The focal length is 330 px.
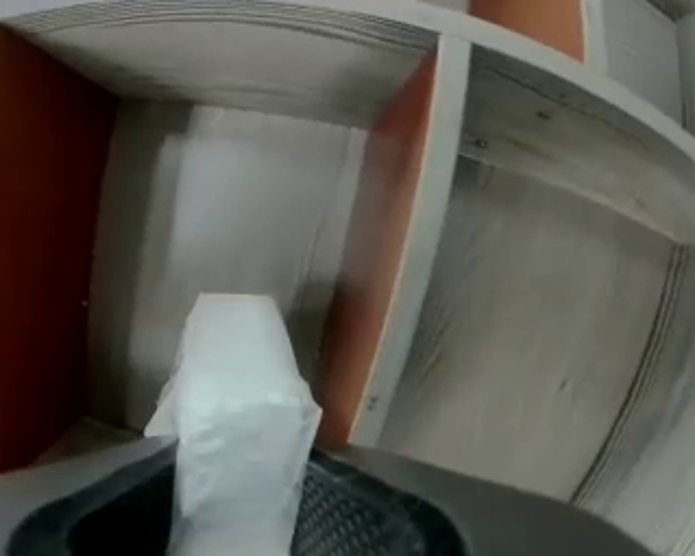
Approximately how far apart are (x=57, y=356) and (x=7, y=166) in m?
0.156

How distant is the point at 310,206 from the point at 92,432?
0.921ft

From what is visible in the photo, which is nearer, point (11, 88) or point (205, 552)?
point (205, 552)

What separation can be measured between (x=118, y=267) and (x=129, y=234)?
30mm

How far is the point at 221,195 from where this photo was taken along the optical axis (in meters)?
0.230

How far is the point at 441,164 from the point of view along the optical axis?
11.5 centimetres

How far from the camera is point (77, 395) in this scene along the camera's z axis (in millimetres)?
220

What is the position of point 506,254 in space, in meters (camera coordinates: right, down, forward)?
(0.131, -0.019, 0.275)

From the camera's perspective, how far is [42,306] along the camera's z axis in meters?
0.165

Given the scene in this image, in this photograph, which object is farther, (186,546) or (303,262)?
(303,262)

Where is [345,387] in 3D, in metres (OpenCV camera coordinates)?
(0.000, 0.052, 0.156)

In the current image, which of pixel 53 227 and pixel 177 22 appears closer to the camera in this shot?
pixel 177 22

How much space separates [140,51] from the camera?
0.129 meters

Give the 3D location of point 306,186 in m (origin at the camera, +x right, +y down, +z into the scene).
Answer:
(-0.029, -0.068, 0.239)

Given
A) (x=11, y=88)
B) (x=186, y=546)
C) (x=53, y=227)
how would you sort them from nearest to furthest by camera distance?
(x=186, y=546)
(x=11, y=88)
(x=53, y=227)

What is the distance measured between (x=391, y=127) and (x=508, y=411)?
0.274 metres

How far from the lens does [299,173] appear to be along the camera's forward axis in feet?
0.777

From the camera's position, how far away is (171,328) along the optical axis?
0.791ft

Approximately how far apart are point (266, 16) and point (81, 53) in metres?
0.119

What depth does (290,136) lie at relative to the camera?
0.231 metres

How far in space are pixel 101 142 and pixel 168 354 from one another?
0.186 meters

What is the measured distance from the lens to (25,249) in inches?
5.51

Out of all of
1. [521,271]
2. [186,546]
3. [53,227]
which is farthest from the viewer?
[521,271]
